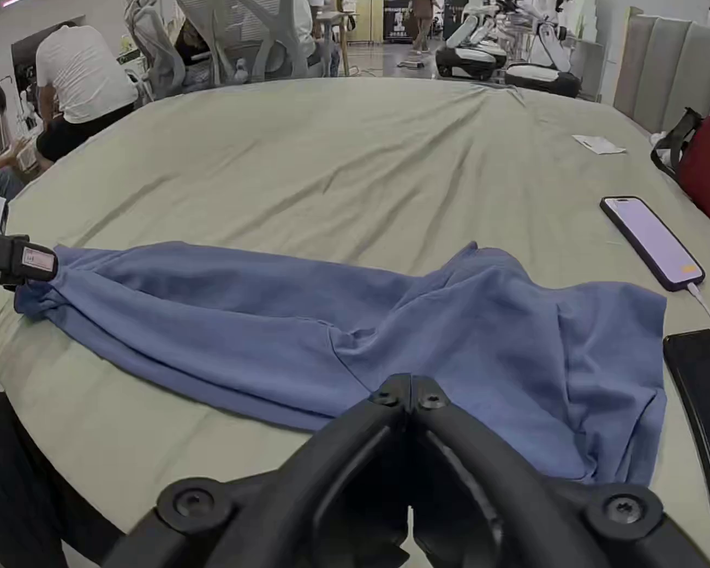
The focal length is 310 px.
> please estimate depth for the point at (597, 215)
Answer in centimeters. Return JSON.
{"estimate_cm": 29.0}
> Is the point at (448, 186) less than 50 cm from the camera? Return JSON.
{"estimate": true}
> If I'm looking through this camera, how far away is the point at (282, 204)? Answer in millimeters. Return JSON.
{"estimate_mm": 354}
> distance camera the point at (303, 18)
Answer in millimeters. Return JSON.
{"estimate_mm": 964}
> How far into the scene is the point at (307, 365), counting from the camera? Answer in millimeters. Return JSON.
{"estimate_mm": 184}
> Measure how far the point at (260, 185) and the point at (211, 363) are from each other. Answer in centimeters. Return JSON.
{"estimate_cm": 26.6}
